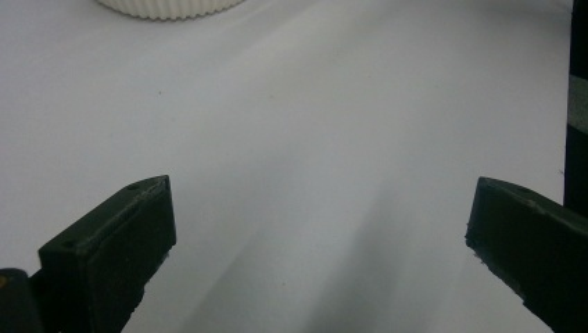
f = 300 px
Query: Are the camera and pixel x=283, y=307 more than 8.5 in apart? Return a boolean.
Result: False
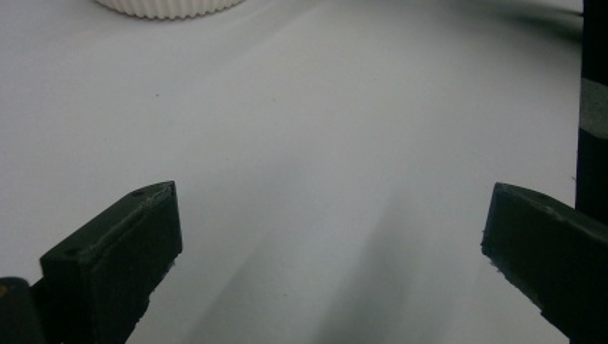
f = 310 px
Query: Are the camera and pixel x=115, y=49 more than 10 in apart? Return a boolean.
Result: False
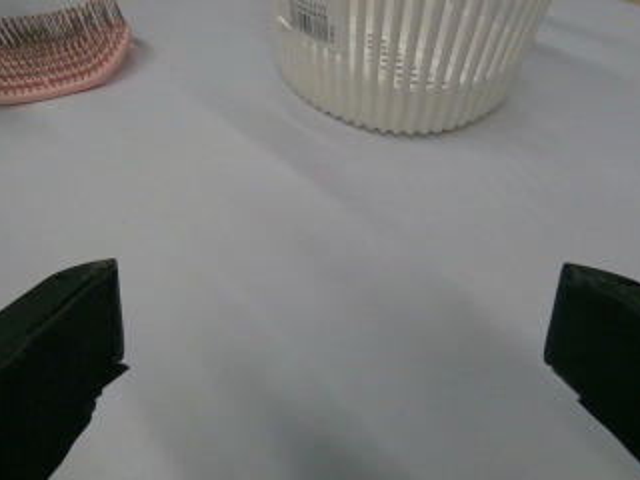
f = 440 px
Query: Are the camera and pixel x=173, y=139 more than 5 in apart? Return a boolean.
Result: True
